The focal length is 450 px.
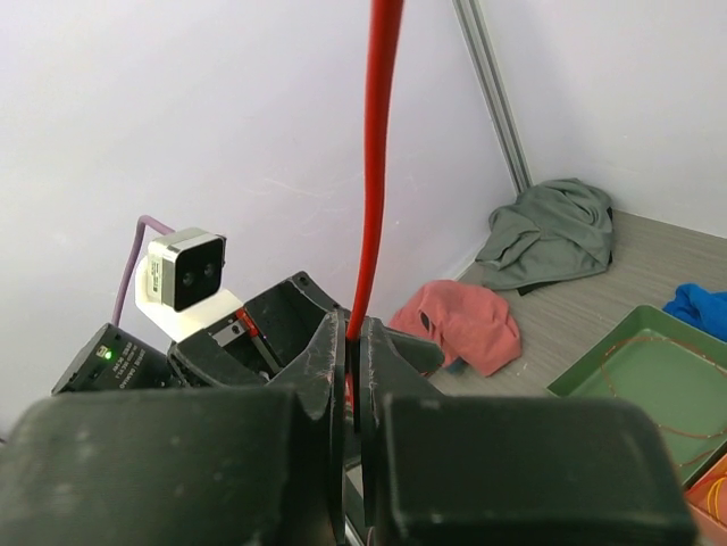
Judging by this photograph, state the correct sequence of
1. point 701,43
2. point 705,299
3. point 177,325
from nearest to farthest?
point 177,325 → point 701,43 → point 705,299

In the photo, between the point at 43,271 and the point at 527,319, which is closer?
the point at 43,271

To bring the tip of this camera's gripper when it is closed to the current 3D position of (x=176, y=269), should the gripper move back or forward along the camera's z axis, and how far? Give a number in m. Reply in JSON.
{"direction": "forward", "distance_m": 0.107}

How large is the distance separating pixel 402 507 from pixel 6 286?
29.37 inches

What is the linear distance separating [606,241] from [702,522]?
0.442 m

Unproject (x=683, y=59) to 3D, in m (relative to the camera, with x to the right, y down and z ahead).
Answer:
(0.412, -0.275, 0.570)

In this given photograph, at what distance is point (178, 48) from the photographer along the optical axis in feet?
1.947

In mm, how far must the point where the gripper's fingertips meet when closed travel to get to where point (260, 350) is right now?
152

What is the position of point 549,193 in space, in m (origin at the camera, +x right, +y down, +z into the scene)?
(0.360, -0.154, 0.868)

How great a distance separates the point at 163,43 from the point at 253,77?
126 millimetres

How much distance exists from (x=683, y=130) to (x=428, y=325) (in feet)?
1.554

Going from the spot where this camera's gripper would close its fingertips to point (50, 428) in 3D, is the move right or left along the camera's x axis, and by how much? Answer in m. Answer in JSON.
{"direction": "left", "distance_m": 0.020}

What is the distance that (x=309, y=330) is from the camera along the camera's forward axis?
31.1cm

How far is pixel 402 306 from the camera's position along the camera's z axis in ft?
3.167

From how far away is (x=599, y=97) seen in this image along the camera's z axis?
70.6 centimetres

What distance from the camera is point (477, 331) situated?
28.88 inches

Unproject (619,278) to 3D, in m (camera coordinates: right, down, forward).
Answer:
(0.431, 0.010, 0.748)

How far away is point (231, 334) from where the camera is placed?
272 mm

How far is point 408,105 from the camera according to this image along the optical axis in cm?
79.5

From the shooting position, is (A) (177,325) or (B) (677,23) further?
(B) (677,23)

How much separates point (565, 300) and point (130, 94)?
0.741 metres

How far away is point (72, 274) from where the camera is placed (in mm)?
629

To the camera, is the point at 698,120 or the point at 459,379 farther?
the point at 459,379

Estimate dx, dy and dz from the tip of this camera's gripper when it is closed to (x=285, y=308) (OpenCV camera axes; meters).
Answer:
(-0.052, 0.007, 0.159)

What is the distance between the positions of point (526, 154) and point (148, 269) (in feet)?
2.829

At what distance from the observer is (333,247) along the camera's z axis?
2.713ft

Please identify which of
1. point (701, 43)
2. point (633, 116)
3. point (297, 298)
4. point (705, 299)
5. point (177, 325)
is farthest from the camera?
point (633, 116)
